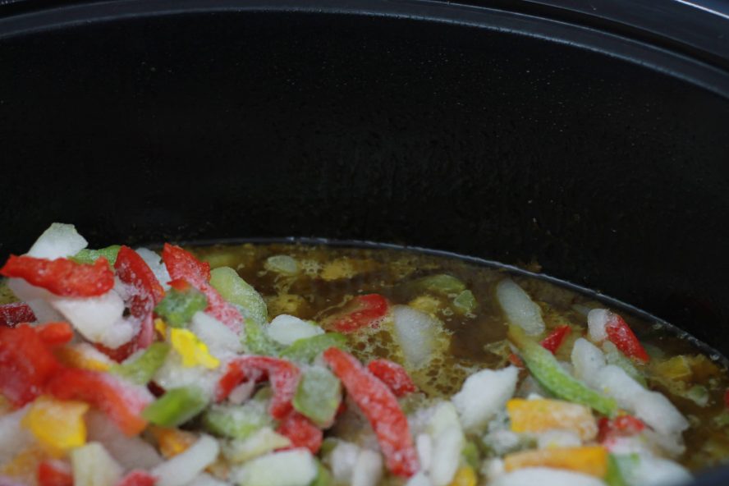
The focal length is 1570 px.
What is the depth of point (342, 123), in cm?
58.1
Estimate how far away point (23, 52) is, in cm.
54.5
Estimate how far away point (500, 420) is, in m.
0.48
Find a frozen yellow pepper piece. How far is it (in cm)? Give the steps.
Location: (561, 459)
Opposite edges: (505, 459), (606, 460)
Apparent size = √((606 - 505)² + (460 - 459)²) = 101 px
Physical size ≈ 2.9 cm
Depth = focal length × physical size / apparent size = 1570 × 2.9 / 101 = 45.1 cm
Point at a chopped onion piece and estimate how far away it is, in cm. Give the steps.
Location: (277, 471)
Opposite edges: (233, 479), (317, 465)
Apparent size = √((317 - 233)² + (479 - 465)²) = 85 px
Physical size ≈ 2.5 cm
Depth = focal length × physical size / apparent size = 1570 × 2.5 / 85 = 46.2 cm
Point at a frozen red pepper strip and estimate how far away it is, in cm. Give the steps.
Location: (378, 411)
Opposite edges: (334, 347), (414, 471)
Apparent size = √((414 - 334)² + (471 - 347)²) = 148 px
Physical size ≈ 4.4 cm
Depth = focal length × physical size / apparent size = 1570 × 4.4 / 148 = 46.7 cm
